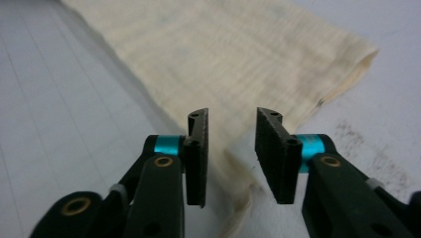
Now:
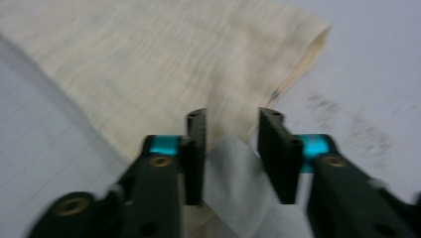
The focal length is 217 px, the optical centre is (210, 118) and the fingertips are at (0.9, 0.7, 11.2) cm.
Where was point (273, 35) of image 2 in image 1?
[324, 56]
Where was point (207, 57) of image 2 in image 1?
[261, 65]
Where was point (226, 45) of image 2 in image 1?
[281, 59]
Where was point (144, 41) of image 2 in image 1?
[204, 42]
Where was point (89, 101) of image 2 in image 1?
[153, 82]
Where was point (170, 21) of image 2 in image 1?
[230, 30]
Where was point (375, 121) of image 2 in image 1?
[398, 160]
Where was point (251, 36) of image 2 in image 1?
[304, 54]
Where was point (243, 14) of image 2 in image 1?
[298, 36]
